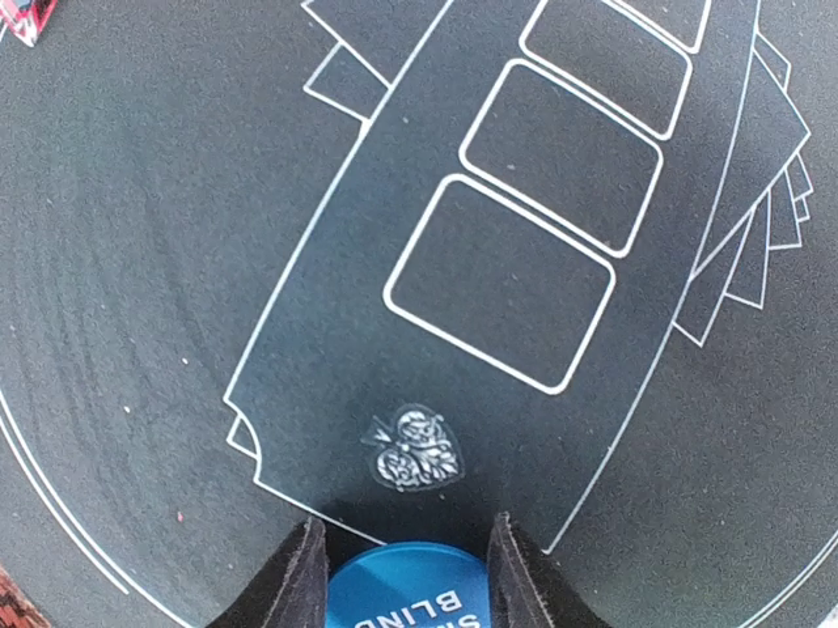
jaw alignment to the blue button disc @ <406, 595> (cm; use signs: + is right and up): 0.0, -0.8
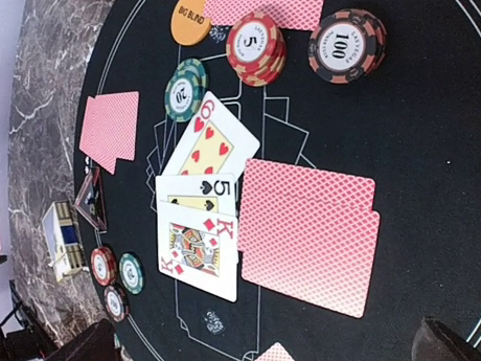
jaw alignment to the orange disc @ <191, 16> (cm; count right and up as positive): -5.9, 8.1
